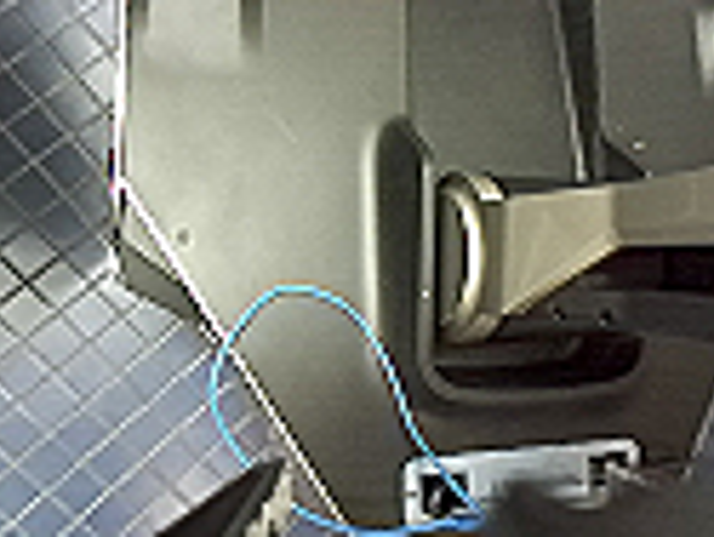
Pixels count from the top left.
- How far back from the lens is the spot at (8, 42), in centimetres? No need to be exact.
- Somewhere near 62 cm.
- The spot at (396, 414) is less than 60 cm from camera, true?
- Yes.
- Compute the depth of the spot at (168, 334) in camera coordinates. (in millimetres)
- Depth: 665 mm.
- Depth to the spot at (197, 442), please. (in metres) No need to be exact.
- Roughly 0.67 m from the viewpoint.
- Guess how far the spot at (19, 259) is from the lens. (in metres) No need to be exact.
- Depth: 0.62 m.
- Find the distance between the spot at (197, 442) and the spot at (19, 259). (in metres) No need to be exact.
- Approximately 0.32 m.
